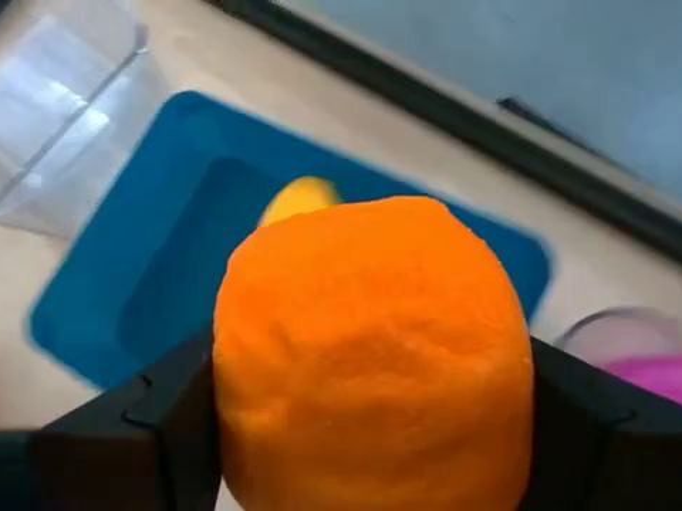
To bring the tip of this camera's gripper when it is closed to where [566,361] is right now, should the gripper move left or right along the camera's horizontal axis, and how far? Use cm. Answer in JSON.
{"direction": "right", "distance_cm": 3.4}

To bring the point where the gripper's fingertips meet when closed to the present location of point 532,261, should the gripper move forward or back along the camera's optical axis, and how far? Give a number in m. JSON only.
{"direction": "forward", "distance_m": 0.141}

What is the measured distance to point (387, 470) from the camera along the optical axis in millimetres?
69

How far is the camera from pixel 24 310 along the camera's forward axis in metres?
0.340

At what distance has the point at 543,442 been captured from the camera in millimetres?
75

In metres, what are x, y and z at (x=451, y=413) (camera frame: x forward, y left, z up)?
(0.069, -0.016, -0.023)

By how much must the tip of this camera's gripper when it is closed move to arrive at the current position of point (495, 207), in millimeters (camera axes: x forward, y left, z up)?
(204, -99, 49)

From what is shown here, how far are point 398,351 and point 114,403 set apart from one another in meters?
0.041

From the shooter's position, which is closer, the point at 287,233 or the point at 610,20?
the point at 287,233

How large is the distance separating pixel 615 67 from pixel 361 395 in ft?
4.953

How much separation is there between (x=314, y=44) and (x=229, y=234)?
0.537ft

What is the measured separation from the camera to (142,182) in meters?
0.301

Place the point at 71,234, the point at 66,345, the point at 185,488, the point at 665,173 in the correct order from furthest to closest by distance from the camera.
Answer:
the point at 665,173 → the point at 71,234 → the point at 66,345 → the point at 185,488

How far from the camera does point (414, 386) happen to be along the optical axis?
69 millimetres

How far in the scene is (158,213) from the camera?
32.5 cm

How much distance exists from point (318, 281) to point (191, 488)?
1.49 inches

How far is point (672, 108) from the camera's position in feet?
4.046

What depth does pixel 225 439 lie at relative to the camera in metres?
0.078

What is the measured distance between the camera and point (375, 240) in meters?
0.080

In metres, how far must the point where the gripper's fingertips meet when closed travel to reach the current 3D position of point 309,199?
0.184

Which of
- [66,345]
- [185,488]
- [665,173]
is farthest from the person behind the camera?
[665,173]

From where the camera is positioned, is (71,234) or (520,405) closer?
(520,405)

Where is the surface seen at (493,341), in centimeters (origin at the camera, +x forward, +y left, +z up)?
(7.3, -2.3, -1.3)

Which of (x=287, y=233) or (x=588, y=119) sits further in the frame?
(x=588, y=119)

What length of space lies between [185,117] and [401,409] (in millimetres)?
284

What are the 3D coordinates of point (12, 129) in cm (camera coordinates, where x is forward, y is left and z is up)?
(38.4, 28.9, 11.1)
